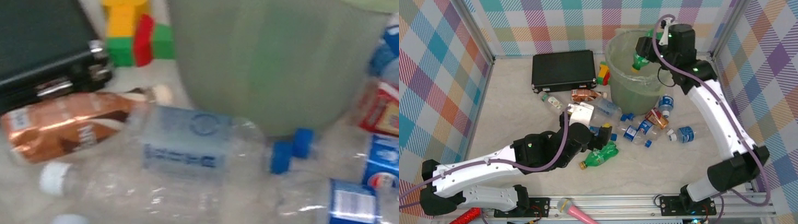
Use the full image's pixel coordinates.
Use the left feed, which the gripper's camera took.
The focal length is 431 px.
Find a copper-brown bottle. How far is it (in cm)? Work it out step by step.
Pixel: (68, 123)
Endpoints: (8, 142), (150, 98)
Size in pixels = √((150 − 8)² + (142 − 98)²) = 149 px
Physical size ≈ 13.7 cm
Depth = focal length × physical size / size in pixels = 431 × 13.7 / 149 = 39.6 cm
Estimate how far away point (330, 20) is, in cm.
31.4
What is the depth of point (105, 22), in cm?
57.5
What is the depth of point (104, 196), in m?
0.362
